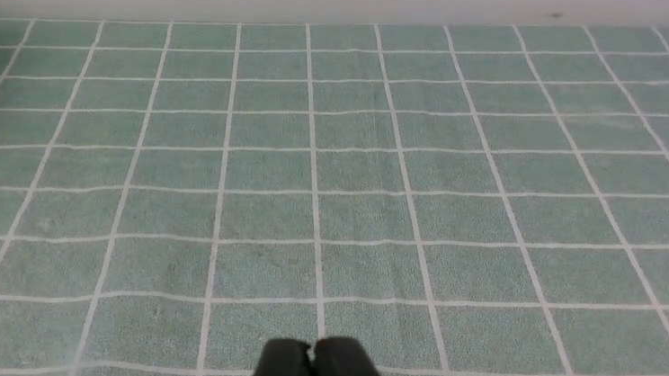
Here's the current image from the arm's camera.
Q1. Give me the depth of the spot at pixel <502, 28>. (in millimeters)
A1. It's about 577 millimeters away.

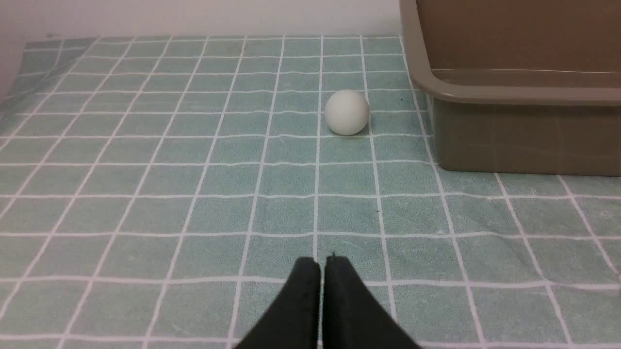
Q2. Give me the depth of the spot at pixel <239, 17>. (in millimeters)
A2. It's about 540 millimeters away.

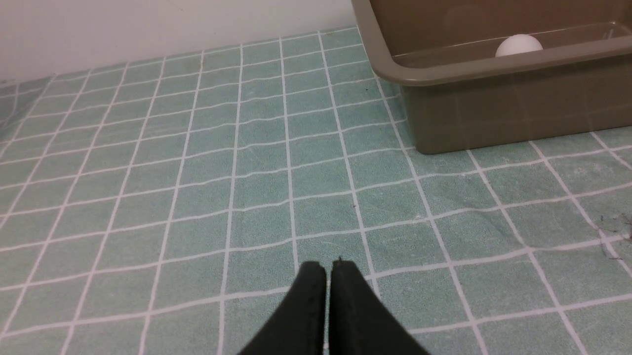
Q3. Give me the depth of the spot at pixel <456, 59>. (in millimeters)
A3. It's about 455 millimeters away.

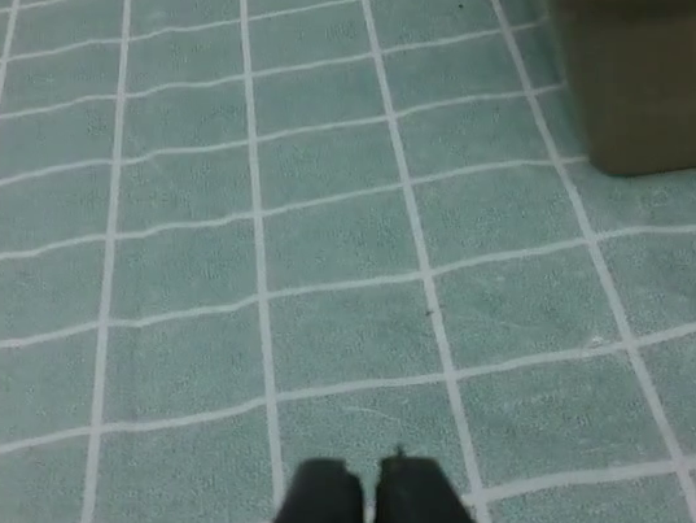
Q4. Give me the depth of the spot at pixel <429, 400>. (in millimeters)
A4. It's about 303 millimeters away.

